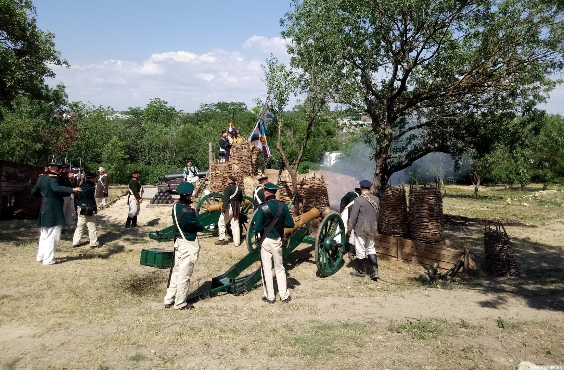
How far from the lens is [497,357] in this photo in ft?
13.6

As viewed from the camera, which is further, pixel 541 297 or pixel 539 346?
pixel 541 297

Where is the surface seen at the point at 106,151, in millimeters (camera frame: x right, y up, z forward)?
(-10473, 1989, 24188)

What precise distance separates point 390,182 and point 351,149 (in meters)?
23.3

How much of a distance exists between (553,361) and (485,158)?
2134 cm

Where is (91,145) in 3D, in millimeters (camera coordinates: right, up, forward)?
(-13315, 2763, 28375)

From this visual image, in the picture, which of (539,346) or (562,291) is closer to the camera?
(539,346)

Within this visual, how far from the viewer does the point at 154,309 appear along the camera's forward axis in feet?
17.9

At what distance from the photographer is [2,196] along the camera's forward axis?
11.3 metres

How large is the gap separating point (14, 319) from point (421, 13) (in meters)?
9.81

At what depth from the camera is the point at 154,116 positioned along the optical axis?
53438mm

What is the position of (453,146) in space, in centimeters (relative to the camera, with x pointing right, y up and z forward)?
(483, 108, 1144)

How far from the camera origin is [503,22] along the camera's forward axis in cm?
927

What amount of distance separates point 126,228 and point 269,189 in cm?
669

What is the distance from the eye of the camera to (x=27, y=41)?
34.1ft

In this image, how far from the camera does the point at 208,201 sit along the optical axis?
9969 mm

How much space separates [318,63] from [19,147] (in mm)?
15913

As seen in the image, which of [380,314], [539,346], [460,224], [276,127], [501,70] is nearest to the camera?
[539,346]

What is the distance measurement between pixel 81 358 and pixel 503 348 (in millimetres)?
4356

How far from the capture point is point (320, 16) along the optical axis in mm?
10312

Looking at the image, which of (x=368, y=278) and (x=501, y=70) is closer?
(x=368, y=278)

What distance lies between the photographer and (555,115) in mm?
39438

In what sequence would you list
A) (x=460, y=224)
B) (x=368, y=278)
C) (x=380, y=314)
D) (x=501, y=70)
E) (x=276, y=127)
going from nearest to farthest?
(x=380, y=314) → (x=368, y=278) → (x=501, y=70) → (x=460, y=224) → (x=276, y=127)
